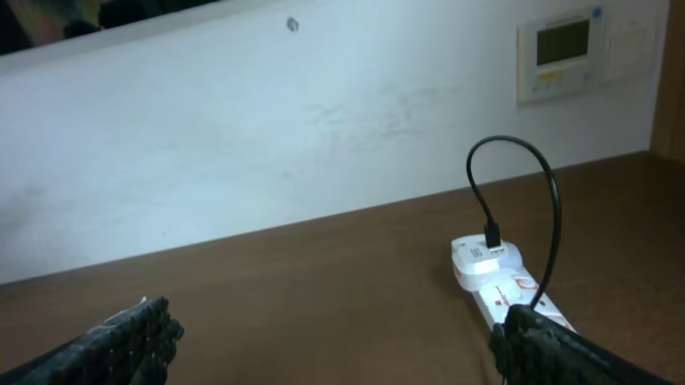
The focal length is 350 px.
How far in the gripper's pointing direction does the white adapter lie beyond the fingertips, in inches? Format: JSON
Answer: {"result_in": 9.1}
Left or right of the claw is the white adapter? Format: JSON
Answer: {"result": "right"}
